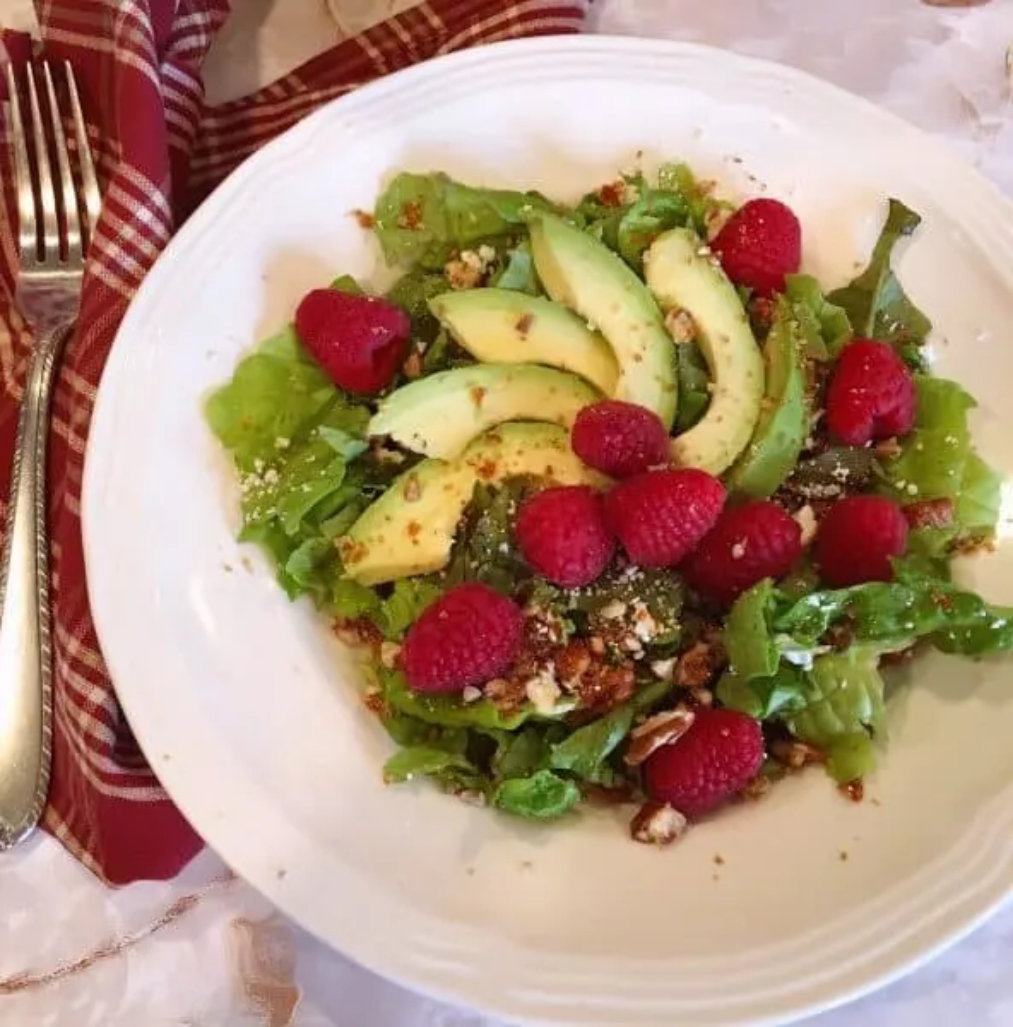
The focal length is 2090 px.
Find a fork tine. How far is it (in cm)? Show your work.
Location: (64, 173)
Opposite edges: (47, 62), (77, 262)
Apparent span = sqrt((77 - 47)^2 + (262 - 62)^2) = 202 px
Physical span: about 4.9 cm
Distance = focal length * physical span / apparent span = 2090 * 4.9 / 202 = 50.7 cm
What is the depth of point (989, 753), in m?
0.436
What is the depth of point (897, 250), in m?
0.479
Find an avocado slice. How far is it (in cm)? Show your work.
Location: (447, 495)
Opposite edges: (344, 563), (567, 433)
Apparent span = sqrt((567 - 344)^2 + (563 - 433)^2) = 258 px
Physical span: about 5.6 cm
Distance = focal length * physical span / apparent span = 2090 * 5.6 / 258 = 45.4 cm
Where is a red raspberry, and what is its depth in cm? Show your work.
Location: (462, 639)
Opposite edges: (406, 676), (517, 606)
Apparent span = sqrt((517 - 406)^2 + (676 - 606)^2) = 131 px
Physical span: about 2.7 cm
Distance = focal length * physical span / apparent span = 2090 * 2.7 / 131 = 43.1 cm
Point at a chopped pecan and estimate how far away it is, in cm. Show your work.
Location: (657, 733)
Opposite edges: (625, 757), (692, 711)
Apparent span = sqrt((692 - 625)^2 + (757 - 711)^2) = 81 px
Physical span: about 1.7 cm
Distance = focal length * physical span / apparent span = 2090 * 1.7 / 81 = 43.9 cm
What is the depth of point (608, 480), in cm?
45.0
